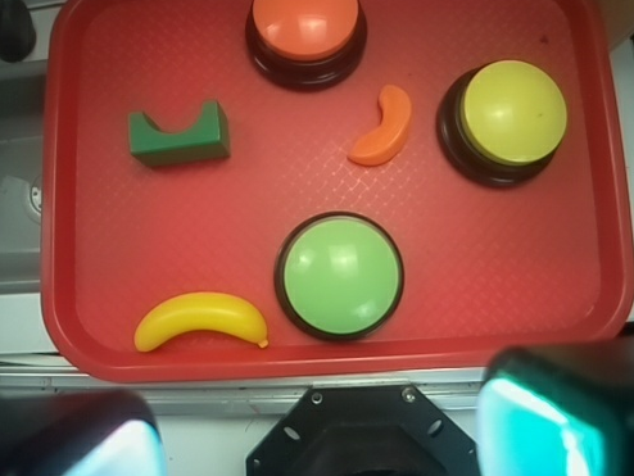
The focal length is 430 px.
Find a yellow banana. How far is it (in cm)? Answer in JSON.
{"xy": [199, 321], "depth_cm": 26.6}
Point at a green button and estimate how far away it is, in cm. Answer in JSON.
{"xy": [339, 273], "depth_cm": 25.8}
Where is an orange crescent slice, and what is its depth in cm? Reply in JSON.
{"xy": [383, 126], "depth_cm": 28.7}
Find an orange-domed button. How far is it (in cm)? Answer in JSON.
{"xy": [307, 17], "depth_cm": 26.5}
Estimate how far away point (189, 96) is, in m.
0.30
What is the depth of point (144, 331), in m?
0.27
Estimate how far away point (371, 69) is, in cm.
29.9
